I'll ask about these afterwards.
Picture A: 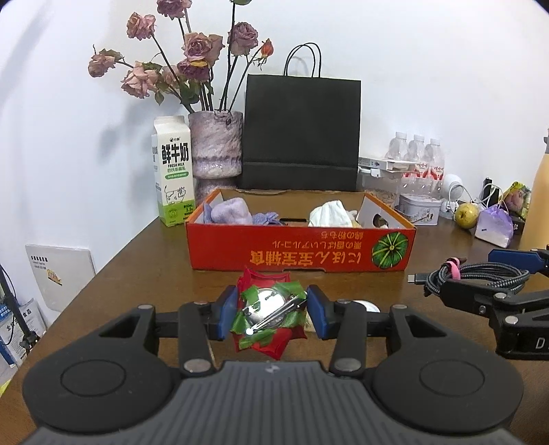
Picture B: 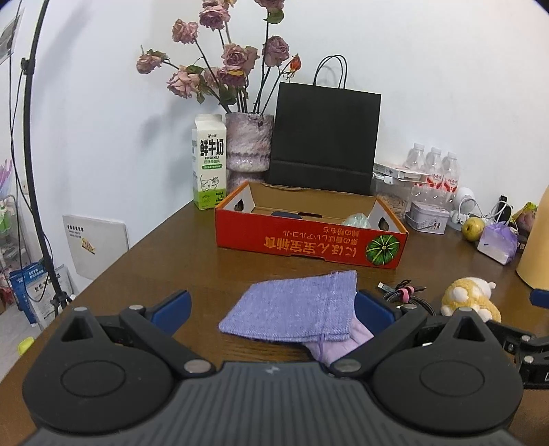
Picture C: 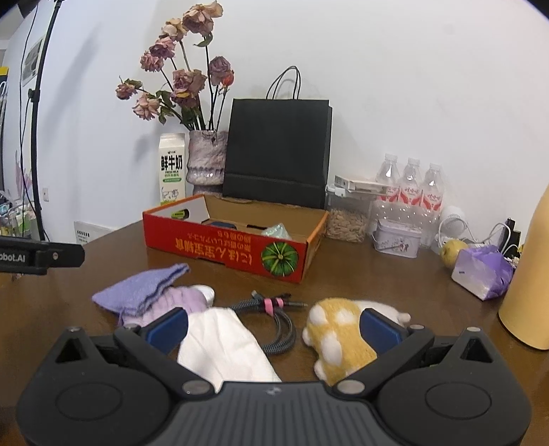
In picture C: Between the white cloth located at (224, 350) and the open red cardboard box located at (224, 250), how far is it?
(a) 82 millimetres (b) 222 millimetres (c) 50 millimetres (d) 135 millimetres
b
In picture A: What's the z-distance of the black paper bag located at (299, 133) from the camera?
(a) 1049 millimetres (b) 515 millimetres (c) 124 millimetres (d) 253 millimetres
b
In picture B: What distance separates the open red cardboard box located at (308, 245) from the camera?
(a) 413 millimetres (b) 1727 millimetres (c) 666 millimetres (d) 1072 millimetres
a
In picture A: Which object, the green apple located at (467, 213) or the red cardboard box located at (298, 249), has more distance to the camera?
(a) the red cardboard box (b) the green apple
b
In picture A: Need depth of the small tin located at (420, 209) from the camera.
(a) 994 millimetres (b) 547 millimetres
b
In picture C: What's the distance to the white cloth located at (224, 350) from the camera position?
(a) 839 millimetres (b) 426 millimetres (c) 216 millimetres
c
